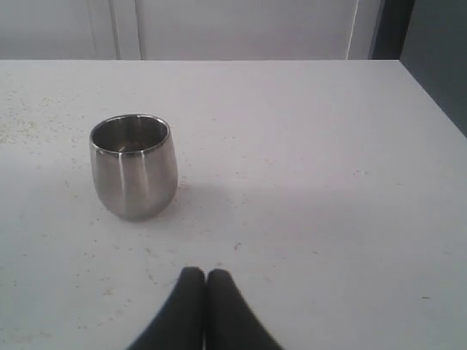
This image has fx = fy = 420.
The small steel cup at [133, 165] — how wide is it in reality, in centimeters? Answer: 7.5 cm
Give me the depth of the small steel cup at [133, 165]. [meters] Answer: 0.350 m
